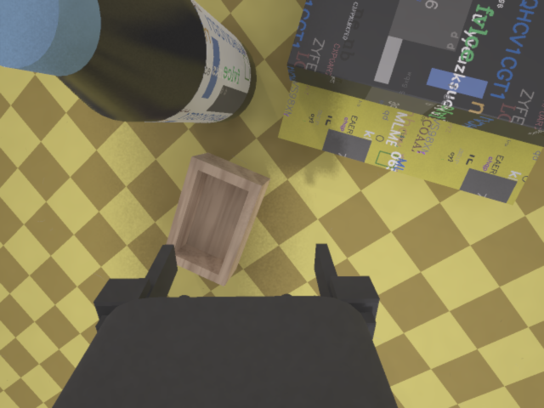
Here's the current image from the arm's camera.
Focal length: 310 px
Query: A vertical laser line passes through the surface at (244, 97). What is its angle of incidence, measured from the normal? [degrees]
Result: About 90°.
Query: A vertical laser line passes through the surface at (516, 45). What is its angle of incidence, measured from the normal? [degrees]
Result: About 13°.
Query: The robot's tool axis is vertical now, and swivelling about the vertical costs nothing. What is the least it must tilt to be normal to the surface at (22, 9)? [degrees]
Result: About 0°.
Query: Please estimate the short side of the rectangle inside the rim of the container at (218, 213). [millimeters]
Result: About 34 mm.
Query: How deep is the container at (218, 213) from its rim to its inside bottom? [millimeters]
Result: About 20 mm.
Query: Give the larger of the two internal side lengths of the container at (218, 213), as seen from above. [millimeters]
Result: About 62 mm.
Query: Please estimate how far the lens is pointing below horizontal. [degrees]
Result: About 72°.
